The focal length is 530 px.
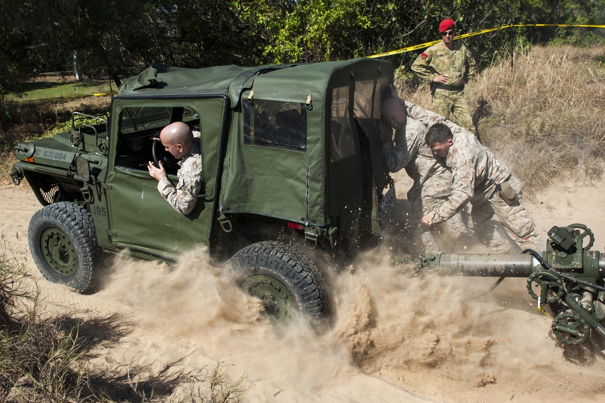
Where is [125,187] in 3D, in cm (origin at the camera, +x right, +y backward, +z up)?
(-148, -439, 12)

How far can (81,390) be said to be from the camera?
3021mm

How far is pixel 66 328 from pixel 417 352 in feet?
9.44

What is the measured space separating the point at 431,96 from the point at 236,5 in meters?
4.66

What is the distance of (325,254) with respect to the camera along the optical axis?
404 centimetres

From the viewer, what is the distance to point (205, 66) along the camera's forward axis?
1302 centimetres

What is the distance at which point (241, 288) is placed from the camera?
13.2 ft

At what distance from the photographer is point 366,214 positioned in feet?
14.3

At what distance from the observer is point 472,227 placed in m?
5.86

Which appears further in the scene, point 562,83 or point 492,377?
point 562,83

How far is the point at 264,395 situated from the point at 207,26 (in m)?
10.5

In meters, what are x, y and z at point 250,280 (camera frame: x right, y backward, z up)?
(-0.39, -3.96, -0.59)

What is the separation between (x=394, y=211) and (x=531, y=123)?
3607 millimetres

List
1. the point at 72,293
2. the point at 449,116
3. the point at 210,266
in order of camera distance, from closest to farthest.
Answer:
1. the point at 210,266
2. the point at 72,293
3. the point at 449,116

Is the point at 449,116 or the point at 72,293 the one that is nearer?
the point at 72,293

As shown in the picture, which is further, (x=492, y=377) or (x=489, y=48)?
(x=489, y=48)

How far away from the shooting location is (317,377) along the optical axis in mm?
3771

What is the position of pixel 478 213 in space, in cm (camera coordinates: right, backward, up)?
(190, -565, -13)

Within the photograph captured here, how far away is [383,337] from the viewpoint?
4008 millimetres

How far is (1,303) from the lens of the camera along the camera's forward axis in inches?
143

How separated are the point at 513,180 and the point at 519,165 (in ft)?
7.61

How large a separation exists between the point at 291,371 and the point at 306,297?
1.81ft

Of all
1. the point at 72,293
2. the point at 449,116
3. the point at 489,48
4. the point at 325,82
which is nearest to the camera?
the point at 325,82
